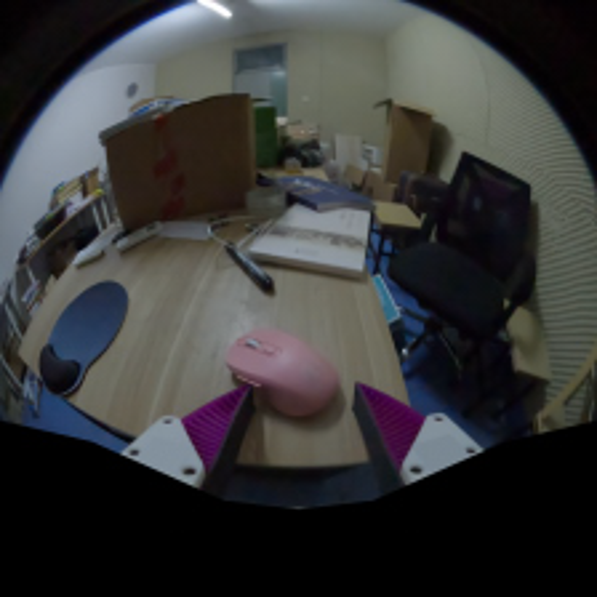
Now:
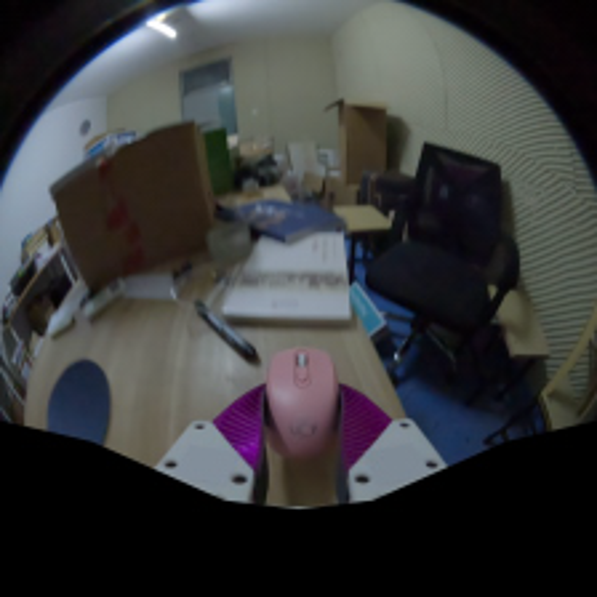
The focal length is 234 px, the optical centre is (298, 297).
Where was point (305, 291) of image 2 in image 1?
[326, 246]
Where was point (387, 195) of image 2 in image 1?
[421, 196]
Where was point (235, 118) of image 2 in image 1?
[286, 102]
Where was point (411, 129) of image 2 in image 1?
[454, 138]
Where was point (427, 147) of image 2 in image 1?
[465, 157]
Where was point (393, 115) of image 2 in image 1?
[438, 123]
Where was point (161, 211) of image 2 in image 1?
[207, 167]
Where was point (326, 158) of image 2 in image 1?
[370, 154]
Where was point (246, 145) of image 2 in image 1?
[294, 127]
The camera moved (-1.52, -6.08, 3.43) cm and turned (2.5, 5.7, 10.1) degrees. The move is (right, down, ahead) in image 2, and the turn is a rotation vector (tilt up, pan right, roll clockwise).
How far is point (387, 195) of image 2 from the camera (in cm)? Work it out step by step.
In image 1: (421, 196)
Lens distortion: too large to triangulate
Depth by eye ~ 146.7 cm
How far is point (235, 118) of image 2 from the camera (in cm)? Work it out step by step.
In image 1: (286, 102)
Lens distortion: too large to triangulate
Depth by eye ~ 262.9 cm
